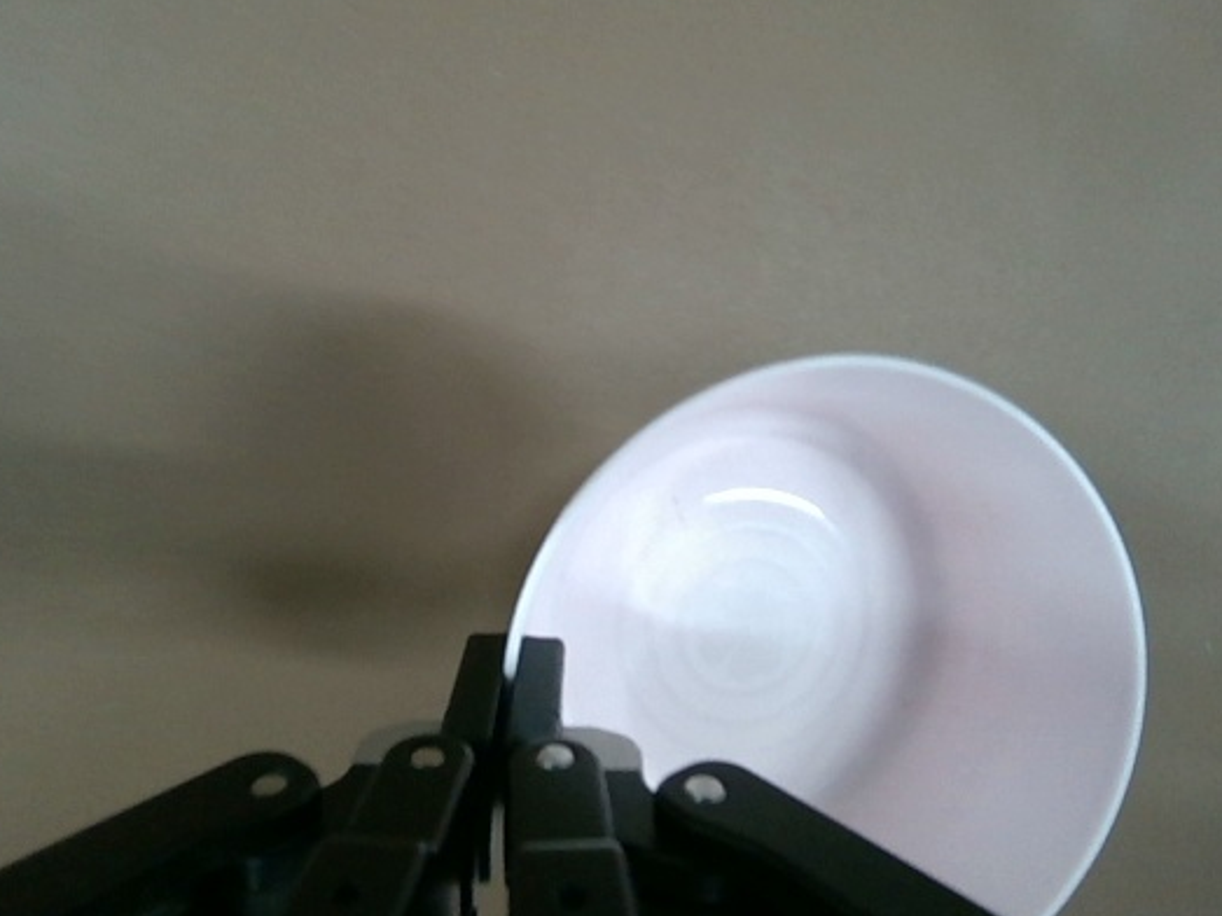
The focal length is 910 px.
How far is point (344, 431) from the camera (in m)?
0.302
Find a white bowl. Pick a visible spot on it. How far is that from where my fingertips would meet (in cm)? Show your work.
Where the fingertips would meet: pixel (513, 726), depth ≈ 16.4 cm
White bowl: pixel (846, 583), depth ≈ 19.9 cm
Forward = object depth - fingertip depth = 19.9 - 16.4 = 3.5 cm
Right of the fingertips ≈ 7.1 cm
Down from the fingertips ≈ -1.8 cm
Straight-line distance = √(forward² + right² + down²) = √(3.5² + 7.1² + (-1.8)²) = 8.1 cm
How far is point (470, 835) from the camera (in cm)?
12.4
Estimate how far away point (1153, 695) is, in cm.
39.3
